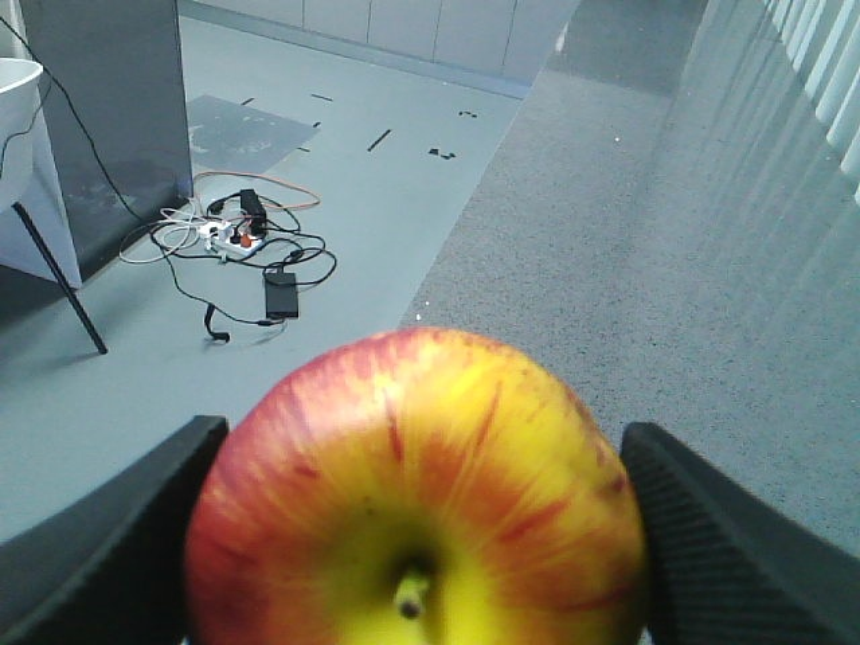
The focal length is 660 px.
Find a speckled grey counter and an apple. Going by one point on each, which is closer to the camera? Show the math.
Speckled grey counter: at (644, 269), depth: about 96.2 cm
Apple: at (415, 483), depth: about 9.3 cm
Comparison: 9.3 < 96.2
Closer: apple
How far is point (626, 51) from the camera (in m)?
1.81
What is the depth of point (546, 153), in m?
1.24
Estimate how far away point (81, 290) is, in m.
2.06
